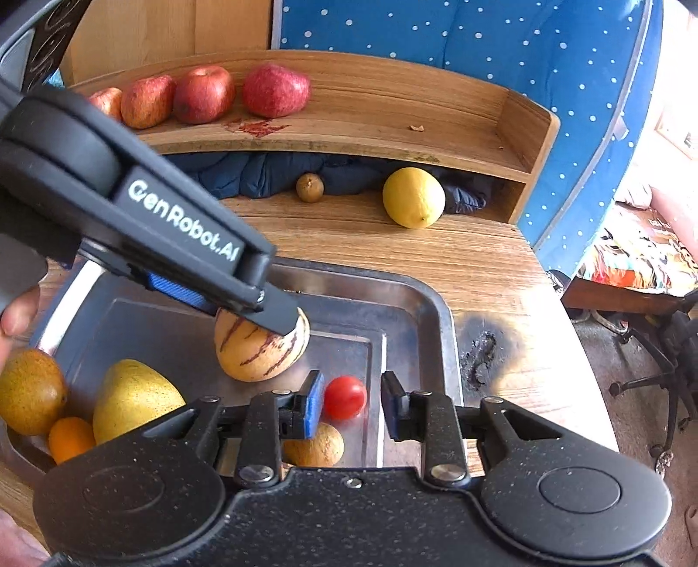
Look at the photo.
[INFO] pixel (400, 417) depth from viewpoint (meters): 0.104
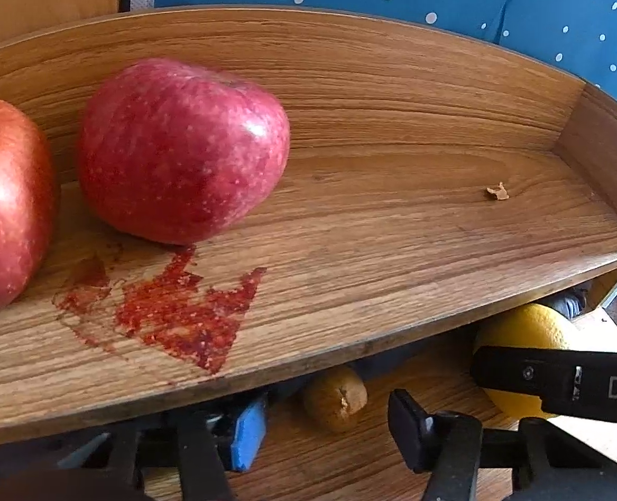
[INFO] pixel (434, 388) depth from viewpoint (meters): 0.180
